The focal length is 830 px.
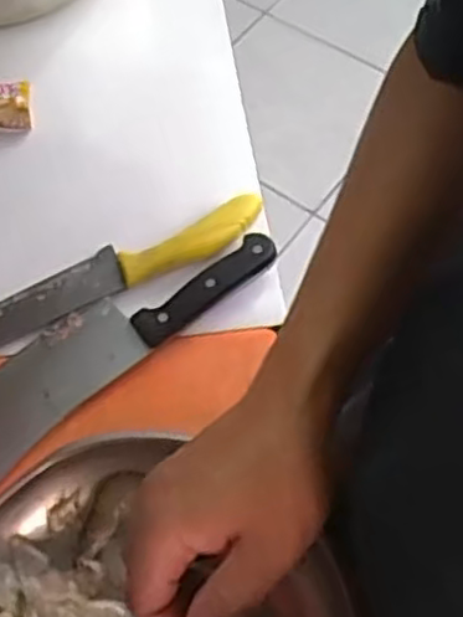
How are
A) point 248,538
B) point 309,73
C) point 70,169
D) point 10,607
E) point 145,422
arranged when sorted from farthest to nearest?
point 309,73 → point 70,169 → point 145,422 → point 10,607 → point 248,538

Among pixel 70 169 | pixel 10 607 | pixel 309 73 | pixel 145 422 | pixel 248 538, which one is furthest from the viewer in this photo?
pixel 309 73

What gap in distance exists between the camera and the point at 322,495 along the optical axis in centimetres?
39.9

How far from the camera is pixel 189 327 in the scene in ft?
2.062

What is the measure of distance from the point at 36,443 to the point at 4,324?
0.100 metres

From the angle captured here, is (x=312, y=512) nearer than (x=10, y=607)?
Yes

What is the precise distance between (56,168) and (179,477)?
40.5 centimetres

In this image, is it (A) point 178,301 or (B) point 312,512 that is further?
(A) point 178,301

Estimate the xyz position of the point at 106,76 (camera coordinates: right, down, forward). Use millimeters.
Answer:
(-116, -215, 742)

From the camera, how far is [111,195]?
738mm

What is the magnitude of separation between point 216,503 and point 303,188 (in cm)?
138.2

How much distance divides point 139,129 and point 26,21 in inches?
6.74

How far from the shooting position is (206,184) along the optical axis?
755 millimetres

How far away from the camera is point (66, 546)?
0.552 m

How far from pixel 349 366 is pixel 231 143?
400 mm

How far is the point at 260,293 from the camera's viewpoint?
645 millimetres

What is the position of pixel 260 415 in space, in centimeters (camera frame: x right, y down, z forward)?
(1.3, 4.9, 40.4)

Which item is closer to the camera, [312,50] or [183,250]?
[183,250]

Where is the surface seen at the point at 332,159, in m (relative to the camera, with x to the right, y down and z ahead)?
(0.212, -0.316, 1.746)

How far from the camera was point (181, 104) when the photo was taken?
74.7 cm

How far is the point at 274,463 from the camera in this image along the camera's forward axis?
1.293 ft

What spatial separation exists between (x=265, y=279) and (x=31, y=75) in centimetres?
29.7

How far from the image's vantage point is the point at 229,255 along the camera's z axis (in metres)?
0.650
